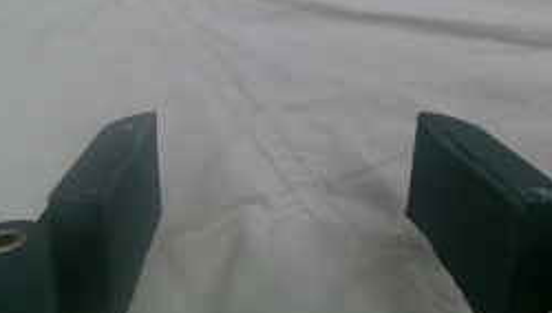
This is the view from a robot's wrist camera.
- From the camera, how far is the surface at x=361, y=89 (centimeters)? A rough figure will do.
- around 14 cm
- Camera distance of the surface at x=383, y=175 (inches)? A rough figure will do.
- around 5 in
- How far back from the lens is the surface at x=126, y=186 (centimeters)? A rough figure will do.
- around 7 cm
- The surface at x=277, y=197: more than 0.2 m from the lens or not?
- no
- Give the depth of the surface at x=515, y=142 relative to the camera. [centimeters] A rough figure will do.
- around 12 cm
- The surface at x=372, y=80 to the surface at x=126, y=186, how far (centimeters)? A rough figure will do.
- around 9 cm
